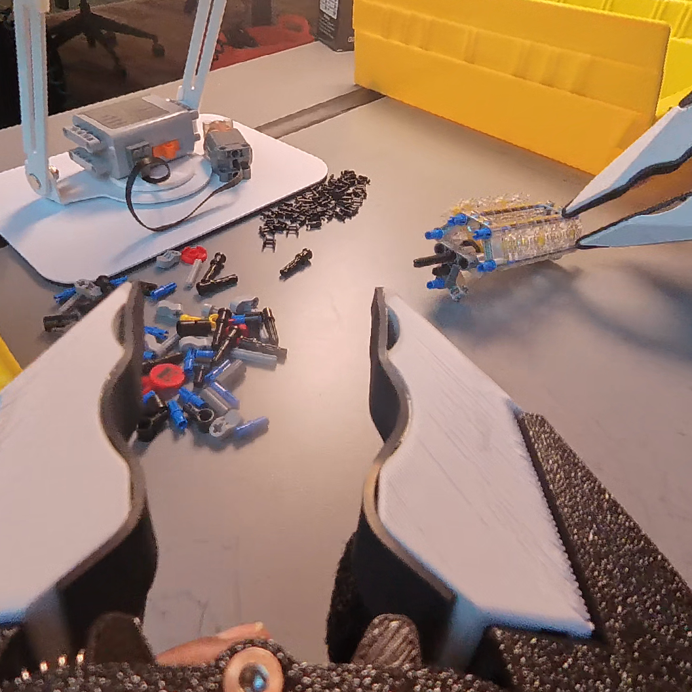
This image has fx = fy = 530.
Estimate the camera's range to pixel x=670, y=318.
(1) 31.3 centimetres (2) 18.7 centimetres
1
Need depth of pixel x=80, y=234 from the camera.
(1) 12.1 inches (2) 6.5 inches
1
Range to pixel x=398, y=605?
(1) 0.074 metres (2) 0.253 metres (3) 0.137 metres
1
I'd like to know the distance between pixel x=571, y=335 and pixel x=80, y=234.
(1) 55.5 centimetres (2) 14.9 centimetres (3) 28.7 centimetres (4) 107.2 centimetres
3
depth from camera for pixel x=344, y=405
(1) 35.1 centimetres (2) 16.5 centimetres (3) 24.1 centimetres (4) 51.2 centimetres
3
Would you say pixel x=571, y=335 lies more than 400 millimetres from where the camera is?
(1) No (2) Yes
1
